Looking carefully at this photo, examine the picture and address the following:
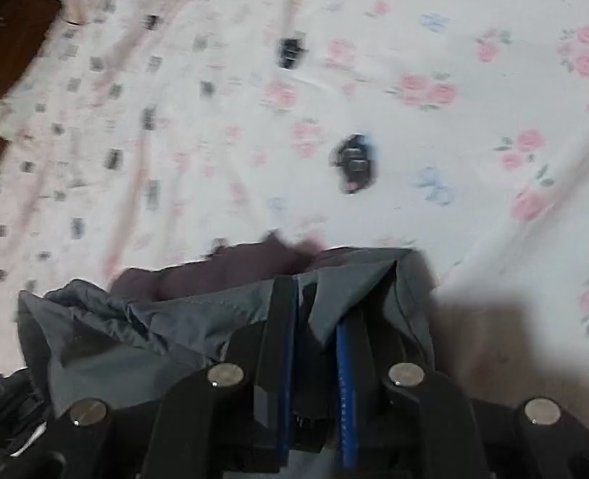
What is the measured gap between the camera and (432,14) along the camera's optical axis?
20.9cm

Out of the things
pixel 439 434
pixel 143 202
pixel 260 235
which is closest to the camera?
pixel 439 434

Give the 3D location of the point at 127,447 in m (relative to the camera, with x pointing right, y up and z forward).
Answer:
(-0.029, -0.038, 0.069)

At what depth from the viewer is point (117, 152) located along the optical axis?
0.585 meters

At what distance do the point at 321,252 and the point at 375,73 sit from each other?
0.338 feet

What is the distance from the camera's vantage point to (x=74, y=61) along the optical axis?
85.1 centimetres

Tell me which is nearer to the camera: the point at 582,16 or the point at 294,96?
the point at 582,16

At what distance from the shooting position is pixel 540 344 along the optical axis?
0.461ft

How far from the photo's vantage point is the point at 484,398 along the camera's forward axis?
0.497 feet

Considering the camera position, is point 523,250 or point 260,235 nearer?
point 523,250

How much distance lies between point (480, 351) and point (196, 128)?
0.337 m

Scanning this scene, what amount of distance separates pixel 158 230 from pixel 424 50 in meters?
0.297

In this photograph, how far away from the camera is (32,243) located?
2.791 feet

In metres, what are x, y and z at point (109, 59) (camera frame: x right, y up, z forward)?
(-0.352, 0.325, 0.732)

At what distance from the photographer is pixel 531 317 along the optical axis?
0.476ft

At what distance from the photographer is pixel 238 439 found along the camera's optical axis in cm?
7.1

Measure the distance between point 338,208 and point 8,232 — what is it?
1.039 meters

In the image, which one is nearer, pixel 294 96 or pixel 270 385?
pixel 270 385

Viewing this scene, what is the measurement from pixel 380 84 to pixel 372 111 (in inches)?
0.66

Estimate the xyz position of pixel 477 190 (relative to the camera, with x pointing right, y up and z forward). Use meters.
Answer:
(0.075, 0.019, 0.173)

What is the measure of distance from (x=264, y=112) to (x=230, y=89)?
0.068m

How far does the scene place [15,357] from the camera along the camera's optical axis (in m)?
0.718

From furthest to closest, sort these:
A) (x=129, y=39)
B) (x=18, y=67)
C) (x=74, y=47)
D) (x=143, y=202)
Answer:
(x=18, y=67), (x=74, y=47), (x=129, y=39), (x=143, y=202)
